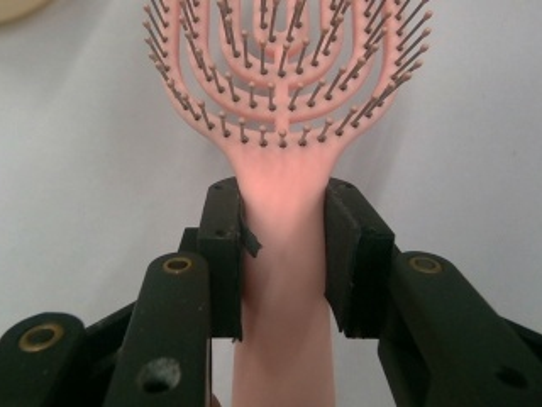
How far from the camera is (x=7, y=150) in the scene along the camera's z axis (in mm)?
158

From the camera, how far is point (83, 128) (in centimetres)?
16.0

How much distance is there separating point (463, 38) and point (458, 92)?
0.089ft

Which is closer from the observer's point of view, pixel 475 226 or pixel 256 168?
pixel 256 168

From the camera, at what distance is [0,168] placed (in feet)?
0.510

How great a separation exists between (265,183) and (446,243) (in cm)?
9.1

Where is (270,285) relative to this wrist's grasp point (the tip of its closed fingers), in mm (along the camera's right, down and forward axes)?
(-1, 19, -18)

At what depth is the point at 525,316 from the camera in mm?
144

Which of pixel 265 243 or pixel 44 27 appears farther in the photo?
pixel 44 27

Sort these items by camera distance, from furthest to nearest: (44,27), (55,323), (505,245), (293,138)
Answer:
1. (44,27)
2. (505,245)
3. (293,138)
4. (55,323)

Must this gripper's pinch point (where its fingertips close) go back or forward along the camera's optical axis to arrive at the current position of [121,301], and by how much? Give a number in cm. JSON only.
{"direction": "forward", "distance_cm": 3.0}

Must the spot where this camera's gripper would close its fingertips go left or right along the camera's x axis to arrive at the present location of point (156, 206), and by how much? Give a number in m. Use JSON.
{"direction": "left", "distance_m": 0.049}

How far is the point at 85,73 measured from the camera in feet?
0.546

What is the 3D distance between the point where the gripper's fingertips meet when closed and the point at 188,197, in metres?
0.054

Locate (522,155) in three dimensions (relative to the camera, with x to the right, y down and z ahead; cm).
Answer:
(10.2, -2.0, 15.7)

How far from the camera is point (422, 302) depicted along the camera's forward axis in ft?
0.213

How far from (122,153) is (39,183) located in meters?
0.039

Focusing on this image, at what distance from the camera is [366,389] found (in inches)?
5.32

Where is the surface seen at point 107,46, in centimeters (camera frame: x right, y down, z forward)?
(-7.8, -7.5, 17.0)

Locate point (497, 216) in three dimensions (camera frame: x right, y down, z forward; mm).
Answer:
(88, 5, 151)

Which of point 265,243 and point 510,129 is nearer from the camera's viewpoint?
point 265,243

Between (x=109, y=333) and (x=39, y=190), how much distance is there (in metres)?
0.115

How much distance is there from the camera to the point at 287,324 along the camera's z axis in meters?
0.094

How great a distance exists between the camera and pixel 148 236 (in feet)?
0.486

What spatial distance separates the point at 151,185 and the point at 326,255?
0.088 metres

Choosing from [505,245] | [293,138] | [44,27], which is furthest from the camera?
[44,27]

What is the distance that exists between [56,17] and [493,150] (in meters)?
0.210
